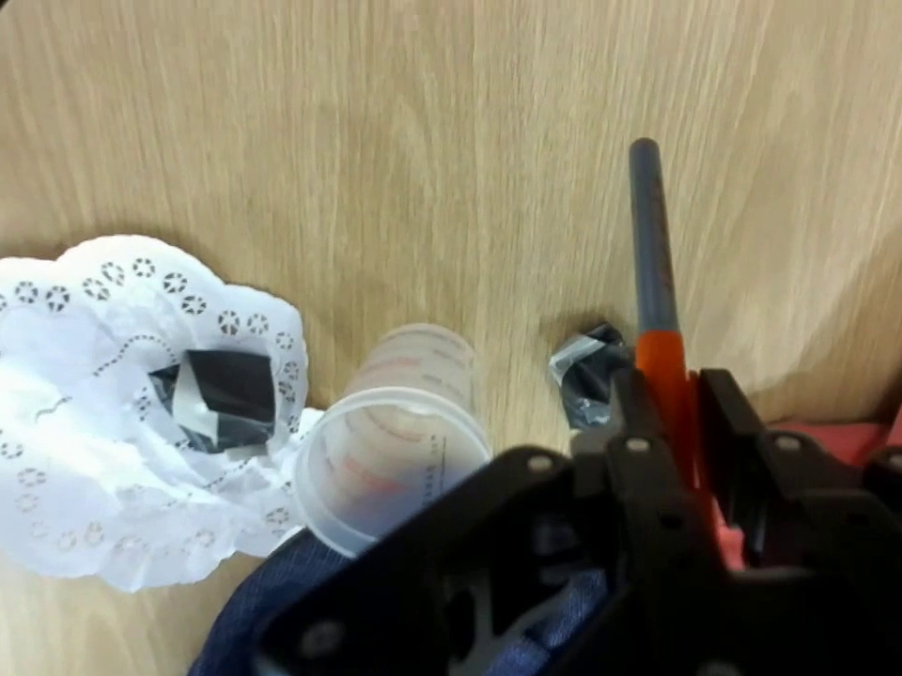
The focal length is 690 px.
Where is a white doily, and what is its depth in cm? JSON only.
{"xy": [123, 508], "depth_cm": 42.8}
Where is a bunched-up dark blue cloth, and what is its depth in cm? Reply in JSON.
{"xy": [303, 561], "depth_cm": 43.8}
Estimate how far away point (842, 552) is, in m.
0.092
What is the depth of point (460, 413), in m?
0.299
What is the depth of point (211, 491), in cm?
41.2
